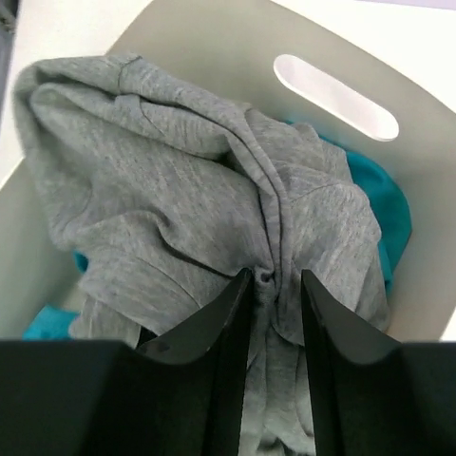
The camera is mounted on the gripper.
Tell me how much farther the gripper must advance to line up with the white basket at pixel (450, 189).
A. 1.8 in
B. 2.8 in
B. 2.8 in
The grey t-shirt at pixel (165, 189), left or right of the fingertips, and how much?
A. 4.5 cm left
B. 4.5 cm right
A. 4.5 cm left
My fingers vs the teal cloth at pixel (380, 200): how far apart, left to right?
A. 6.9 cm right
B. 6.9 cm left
A. 6.9 cm right
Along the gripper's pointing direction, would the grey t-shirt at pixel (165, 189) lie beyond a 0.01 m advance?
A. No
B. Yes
B. Yes
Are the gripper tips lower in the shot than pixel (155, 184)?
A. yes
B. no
A. yes
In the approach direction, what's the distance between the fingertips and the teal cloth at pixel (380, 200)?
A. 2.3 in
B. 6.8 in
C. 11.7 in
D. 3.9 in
D. 3.9 in
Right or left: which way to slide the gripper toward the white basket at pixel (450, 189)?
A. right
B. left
A. right
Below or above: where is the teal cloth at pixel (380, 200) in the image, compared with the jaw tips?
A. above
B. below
A. above
